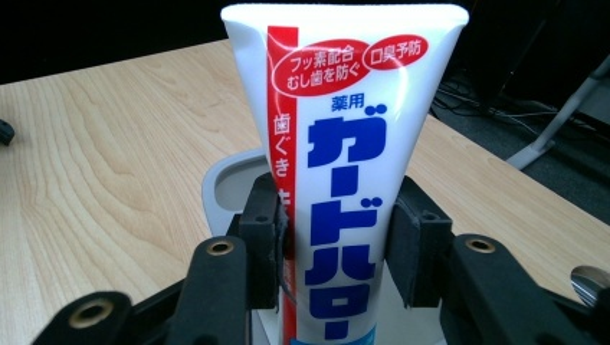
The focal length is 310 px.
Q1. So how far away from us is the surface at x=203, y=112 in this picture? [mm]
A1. 365 millimeters

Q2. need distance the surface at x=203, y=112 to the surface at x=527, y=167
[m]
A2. 1.506 meters

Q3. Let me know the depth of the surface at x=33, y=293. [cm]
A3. 21.0 centimeters

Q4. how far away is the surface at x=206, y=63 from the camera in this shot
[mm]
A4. 443 millimeters

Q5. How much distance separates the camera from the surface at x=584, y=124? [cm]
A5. 159.3 centimeters

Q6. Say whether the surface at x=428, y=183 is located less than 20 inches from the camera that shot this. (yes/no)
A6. yes

